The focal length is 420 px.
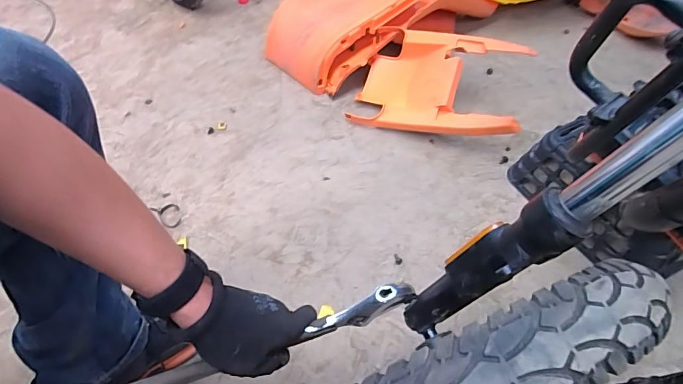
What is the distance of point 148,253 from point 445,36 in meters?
0.823

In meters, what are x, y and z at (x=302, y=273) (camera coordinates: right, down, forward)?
(-0.067, 0.137, 0.705)

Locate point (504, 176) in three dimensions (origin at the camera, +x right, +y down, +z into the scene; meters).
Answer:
(0.332, -0.032, 0.848)

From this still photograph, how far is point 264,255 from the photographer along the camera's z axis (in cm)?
72.2

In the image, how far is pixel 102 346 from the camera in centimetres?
48.6

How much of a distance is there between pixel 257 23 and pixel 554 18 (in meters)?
0.906

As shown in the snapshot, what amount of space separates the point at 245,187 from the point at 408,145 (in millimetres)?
362

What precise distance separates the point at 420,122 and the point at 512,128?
18.3cm

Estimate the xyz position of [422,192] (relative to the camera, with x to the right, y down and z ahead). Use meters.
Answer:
(0.161, 0.001, 0.827)

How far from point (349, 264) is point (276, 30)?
0.751 metres

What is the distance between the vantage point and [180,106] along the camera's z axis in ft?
3.312

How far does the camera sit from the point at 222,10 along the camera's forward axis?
1360mm

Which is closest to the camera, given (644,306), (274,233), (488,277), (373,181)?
(644,306)

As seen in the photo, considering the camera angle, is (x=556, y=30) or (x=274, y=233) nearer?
(x=274, y=233)

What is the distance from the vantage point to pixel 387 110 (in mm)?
929

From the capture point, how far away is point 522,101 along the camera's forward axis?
1017 mm

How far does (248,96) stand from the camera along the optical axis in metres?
1.016

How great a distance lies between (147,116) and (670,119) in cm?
99.1

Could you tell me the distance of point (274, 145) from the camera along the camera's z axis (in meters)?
0.916

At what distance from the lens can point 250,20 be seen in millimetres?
1284

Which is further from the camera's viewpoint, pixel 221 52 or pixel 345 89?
pixel 221 52

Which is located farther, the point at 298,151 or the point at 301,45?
the point at 301,45

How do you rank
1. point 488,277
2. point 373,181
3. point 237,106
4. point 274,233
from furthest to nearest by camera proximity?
point 237,106
point 373,181
point 274,233
point 488,277
